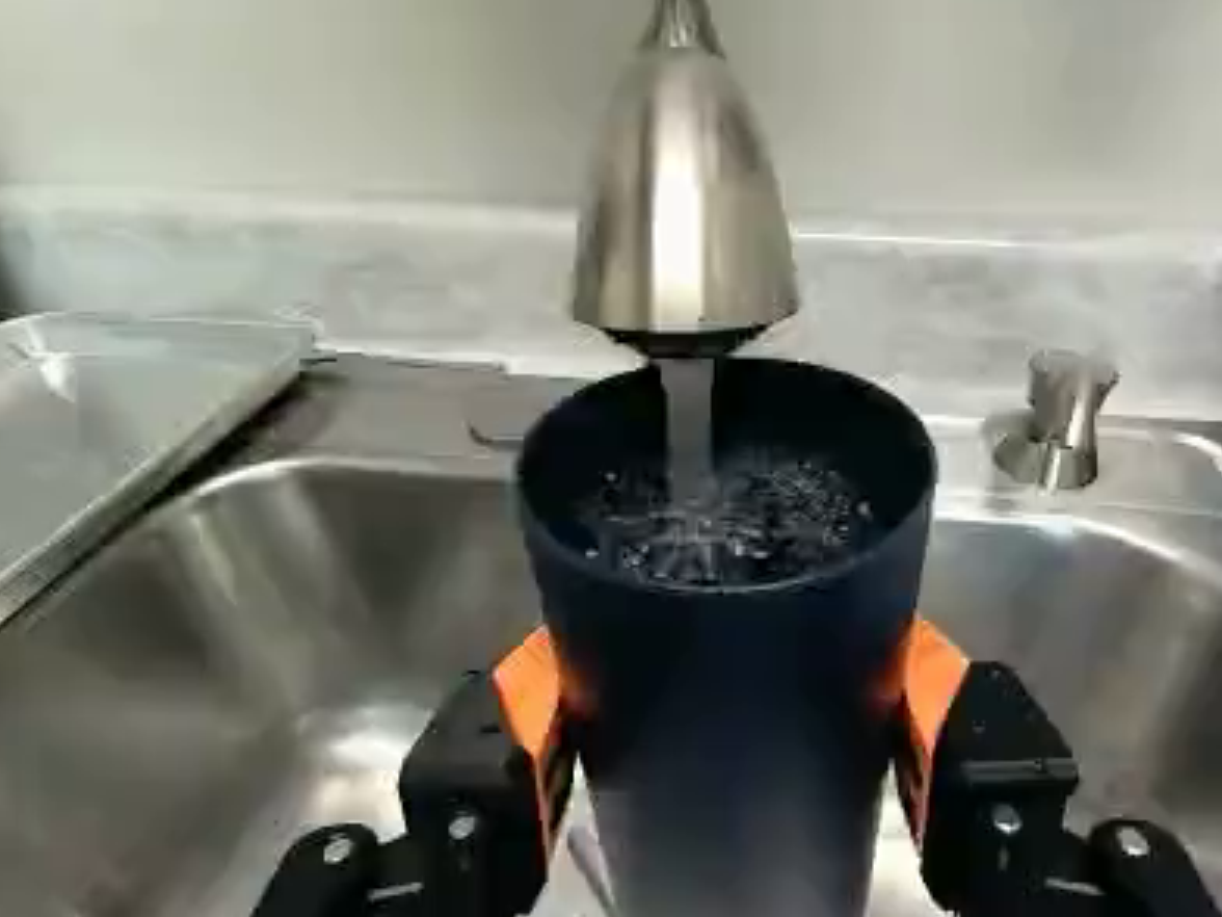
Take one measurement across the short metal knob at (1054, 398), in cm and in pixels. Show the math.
Actual size ≈ 7.0 cm
Edge pixels: (1035, 485), (1065, 351)
Apparent size = √((1065 - 1035)² + (485 - 351)²) = 137 px
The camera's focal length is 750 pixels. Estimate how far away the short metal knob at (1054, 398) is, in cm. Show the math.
Depth = focal length × actual size / apparent size = 750 × 7.0 / 137 = 38.3 cm
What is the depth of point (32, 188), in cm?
50.4
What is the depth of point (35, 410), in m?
0.46
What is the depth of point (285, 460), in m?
0.41
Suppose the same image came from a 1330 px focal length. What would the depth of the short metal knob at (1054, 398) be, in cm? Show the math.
Depth = focal length × actual size / apparent size = 1330 × 7.0 / 137 = 68.0 cm
